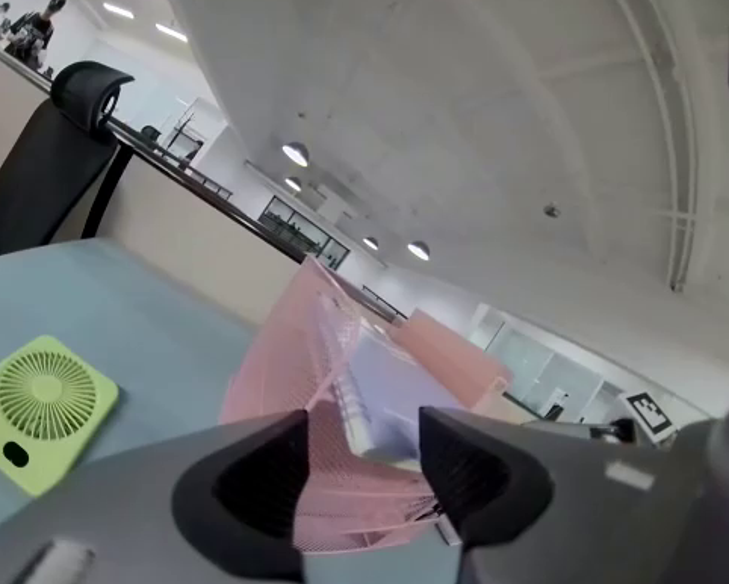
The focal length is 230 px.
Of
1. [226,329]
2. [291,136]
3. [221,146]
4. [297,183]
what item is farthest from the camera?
[297,183]

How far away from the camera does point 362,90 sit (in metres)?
2.762

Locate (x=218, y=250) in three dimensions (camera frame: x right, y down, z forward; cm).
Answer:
(-40.9, -11.9, 57.2)

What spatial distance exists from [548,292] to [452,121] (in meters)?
3.008

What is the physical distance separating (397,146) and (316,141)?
2.041m

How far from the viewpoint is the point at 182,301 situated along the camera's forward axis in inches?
18.97

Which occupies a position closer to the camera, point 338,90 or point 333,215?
point 338,90

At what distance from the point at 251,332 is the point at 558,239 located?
4435 mm

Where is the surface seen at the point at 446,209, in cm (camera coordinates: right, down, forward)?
(167.9, -169.7, 436.5)

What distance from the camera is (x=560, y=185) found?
2274 mm

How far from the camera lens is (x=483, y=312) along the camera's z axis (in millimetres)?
4521

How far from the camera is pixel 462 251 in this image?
4990 millimetres

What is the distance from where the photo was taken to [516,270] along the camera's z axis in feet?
12.317

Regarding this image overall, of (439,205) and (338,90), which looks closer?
(338,90)

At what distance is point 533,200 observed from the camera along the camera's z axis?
9.250 ft

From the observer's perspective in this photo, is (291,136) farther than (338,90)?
Yes

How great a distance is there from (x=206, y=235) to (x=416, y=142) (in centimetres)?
377.9

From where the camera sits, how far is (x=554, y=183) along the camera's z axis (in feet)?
7.623

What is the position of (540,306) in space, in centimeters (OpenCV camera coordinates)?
(288.5, 21.7, 316.8)

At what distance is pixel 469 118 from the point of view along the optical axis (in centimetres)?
235.3

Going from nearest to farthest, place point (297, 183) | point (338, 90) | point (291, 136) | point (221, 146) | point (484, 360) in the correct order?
point (484, 360)
point (338, 90)
point (221, 146)
point (291, 136)
point (297, 183)

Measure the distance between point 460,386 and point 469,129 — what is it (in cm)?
342.0

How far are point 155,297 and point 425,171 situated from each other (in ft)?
14.146
